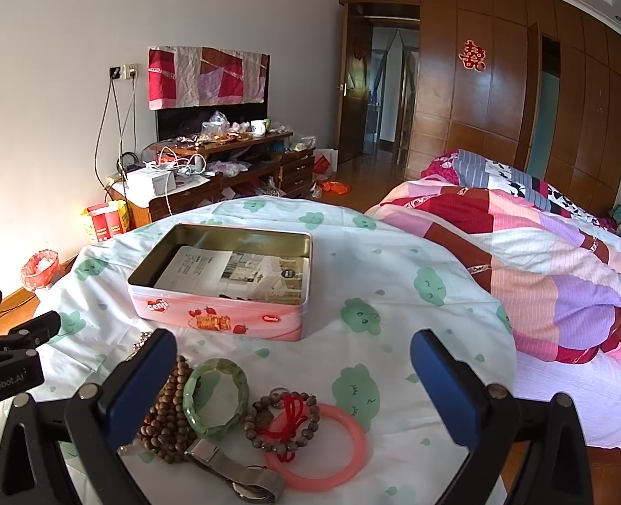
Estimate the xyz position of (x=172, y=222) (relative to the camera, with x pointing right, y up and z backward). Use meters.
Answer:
(-0.244, 0.053, -0.455)

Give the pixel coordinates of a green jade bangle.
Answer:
(216, 394)

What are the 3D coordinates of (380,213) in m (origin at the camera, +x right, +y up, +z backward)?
(0.190, 0.106, -0.743)

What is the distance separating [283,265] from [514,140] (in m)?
3.002

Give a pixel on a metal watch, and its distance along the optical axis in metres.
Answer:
(233, 472), 0.147 metres

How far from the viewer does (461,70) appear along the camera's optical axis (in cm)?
212.0

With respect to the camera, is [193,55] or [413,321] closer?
[413,321]

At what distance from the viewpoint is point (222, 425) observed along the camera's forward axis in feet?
0.574

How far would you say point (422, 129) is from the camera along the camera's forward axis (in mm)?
2707

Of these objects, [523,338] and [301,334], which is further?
[523,338]

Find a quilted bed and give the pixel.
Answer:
[551,268]

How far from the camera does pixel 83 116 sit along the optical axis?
946 mm

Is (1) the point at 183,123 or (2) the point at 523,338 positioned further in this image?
(1) the point at 183,123

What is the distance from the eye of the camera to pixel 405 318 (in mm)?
312

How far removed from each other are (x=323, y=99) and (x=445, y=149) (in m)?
1.420

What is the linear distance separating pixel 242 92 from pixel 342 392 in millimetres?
1899

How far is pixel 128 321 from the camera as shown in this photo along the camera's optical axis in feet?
0.869

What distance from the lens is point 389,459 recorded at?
0.168m

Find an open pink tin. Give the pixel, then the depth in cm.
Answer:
(226, 319), 26.6 cm

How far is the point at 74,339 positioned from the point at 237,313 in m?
0.192

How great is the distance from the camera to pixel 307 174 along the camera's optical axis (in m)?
2.176

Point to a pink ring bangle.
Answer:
[322, 447]
